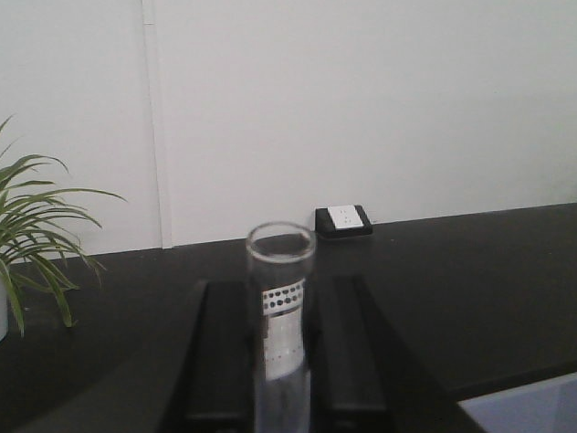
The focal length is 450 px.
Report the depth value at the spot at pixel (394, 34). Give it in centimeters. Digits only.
126.9
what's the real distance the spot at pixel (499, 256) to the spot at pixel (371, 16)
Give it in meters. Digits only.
0.718
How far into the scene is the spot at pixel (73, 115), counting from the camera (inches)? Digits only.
41.8
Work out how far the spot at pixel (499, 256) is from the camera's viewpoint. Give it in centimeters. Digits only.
114.8
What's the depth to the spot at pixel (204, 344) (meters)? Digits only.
0.093
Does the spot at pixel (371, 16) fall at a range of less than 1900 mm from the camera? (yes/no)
yes
